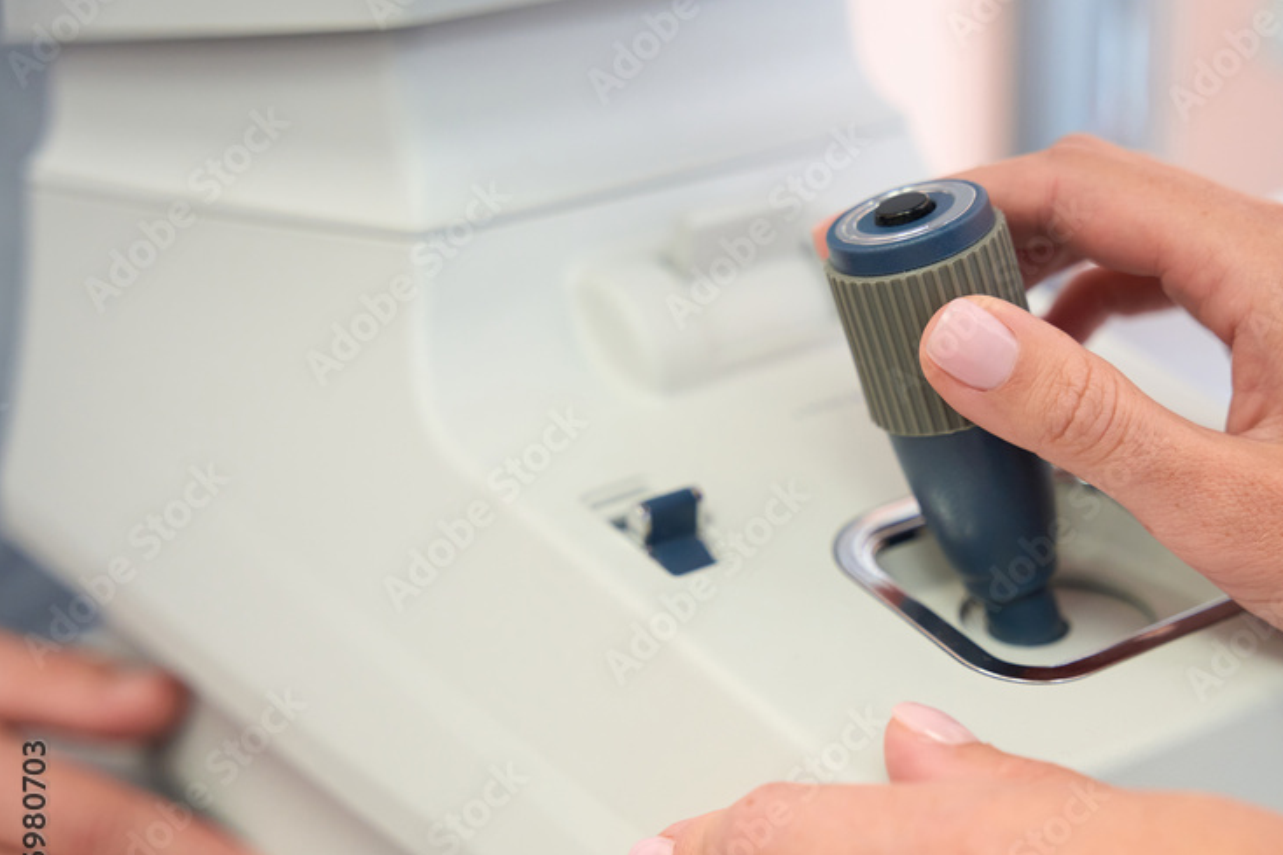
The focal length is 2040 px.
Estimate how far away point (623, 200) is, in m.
0.49
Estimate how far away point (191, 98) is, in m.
0.49
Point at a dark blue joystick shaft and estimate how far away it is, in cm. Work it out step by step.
Position in the image: (922, 425)
Edge pixels: (890, 194), (1023, 646)
Size in pixels = √((1023 − 890)² + (646 − 194)²) = 471 px
Physical size ≈ 9.3 cm
Depth = focal length × physical size / size in pixels = 2040 × 9.3 / 471 = 40.3 cm
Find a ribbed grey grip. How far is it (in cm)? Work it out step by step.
Position in the image: (904, 324)
Edge pixels: (869, 415), (998, 210)
Size in pixels = √((998 − 869)² + (415 − 210)²) = 242 px
Physical size ≈ 4.7 cm
Depth = focal length × physical size / size in pixels = 2040 × 4.7 / 242 = 39.6 cm
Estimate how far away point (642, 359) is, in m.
0.47
